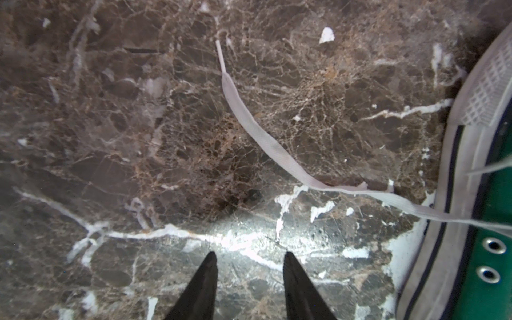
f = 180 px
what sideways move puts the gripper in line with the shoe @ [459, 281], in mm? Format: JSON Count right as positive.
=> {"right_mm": 144}
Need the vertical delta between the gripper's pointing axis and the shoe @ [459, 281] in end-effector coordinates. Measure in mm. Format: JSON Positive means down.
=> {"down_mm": 36}
